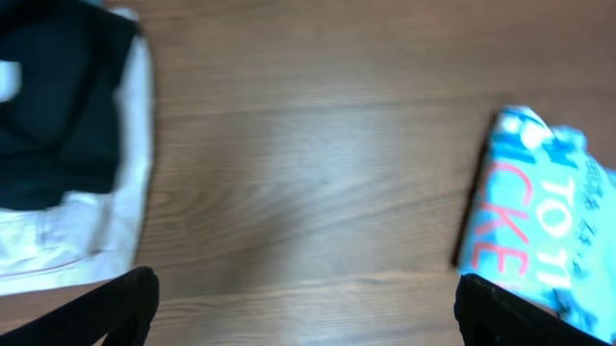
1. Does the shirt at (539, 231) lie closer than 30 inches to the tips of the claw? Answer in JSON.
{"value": true}
